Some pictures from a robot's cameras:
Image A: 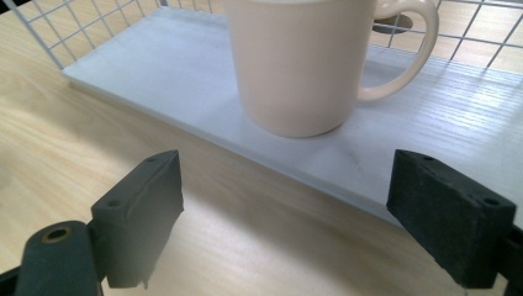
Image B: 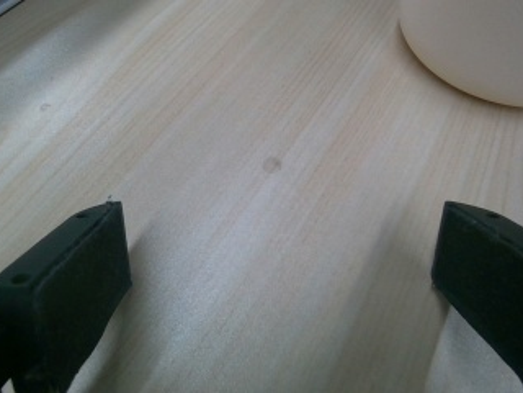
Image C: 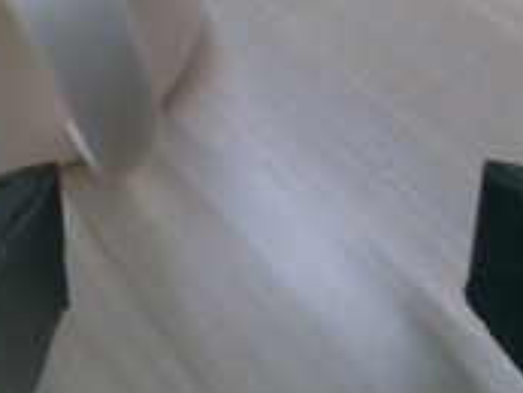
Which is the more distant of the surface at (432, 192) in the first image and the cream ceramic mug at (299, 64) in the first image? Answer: The cream ceramic mug at (299, 64) in the first image.
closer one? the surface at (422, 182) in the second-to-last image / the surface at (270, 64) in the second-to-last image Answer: The surface at (422, 182) in the second-to-last image.
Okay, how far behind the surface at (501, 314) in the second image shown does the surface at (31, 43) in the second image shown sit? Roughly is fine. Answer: 70 mm.
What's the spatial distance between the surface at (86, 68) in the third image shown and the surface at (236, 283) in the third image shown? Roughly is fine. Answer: 64 mm.
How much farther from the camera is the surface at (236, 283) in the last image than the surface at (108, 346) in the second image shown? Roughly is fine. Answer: 42 mm.
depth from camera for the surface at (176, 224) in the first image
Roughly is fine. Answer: 170 mm.
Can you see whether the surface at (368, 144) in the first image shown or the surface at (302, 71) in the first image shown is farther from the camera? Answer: The surface at (368, 144) in the first image shown.
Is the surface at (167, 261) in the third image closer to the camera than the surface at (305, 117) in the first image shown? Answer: Yes.
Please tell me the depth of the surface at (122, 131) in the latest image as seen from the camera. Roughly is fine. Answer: 93 mm.
